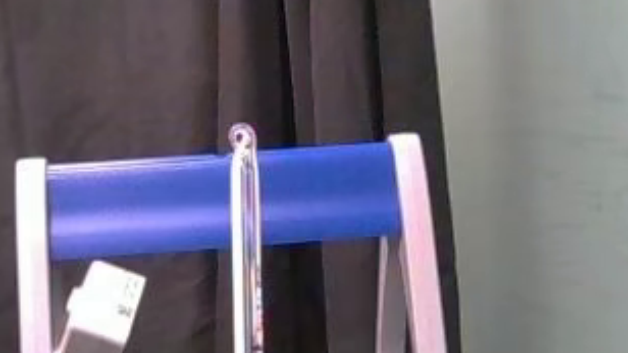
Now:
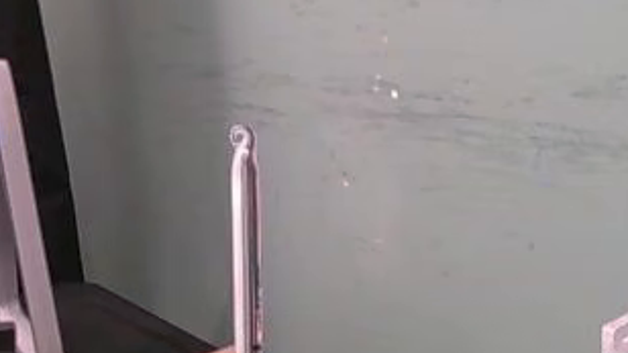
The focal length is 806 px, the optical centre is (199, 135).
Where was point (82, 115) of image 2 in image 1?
[463, 183]
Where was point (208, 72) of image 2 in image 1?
out of view
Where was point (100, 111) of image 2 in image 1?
[486, 181]
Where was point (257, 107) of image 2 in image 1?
out of view
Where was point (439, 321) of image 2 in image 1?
out of view
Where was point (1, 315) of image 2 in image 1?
out of view
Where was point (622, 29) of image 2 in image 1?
out of view
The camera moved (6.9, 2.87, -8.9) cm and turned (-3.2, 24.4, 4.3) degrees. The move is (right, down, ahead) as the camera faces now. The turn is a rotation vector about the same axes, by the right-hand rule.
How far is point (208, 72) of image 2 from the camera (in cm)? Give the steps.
In image 1: out of view, so can't triangulate
Depth ~ 115.1 cm
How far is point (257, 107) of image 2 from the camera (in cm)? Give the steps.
In image 1: out of view, so can't triangulate
Depth ~ 106.9 cm
